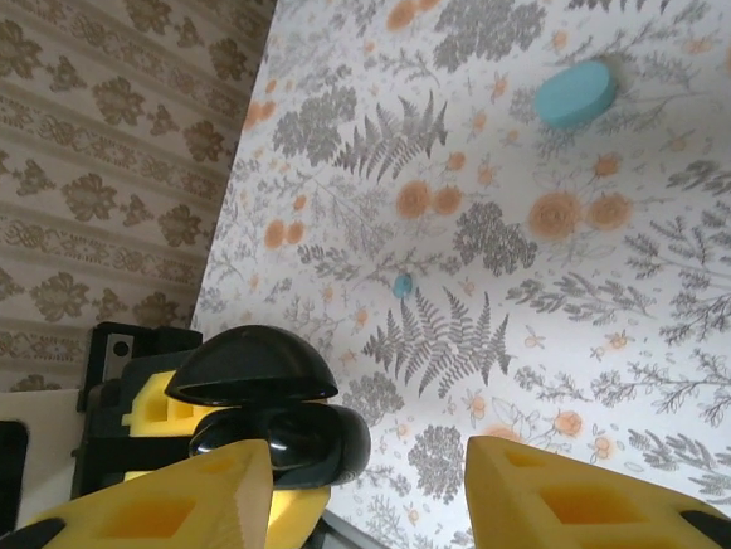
The depth of the turquoise disc at (575, 93) is 38.6 centimeters.
The scene depth at the desk at (661, 349) is 33.2 centimeters.
Taking point (193, 519) as the reference, point (726, 68) is farther away by 27.9 centimeters.
Point (72, 338) appears at a camera distance of 67.7 centimeters.
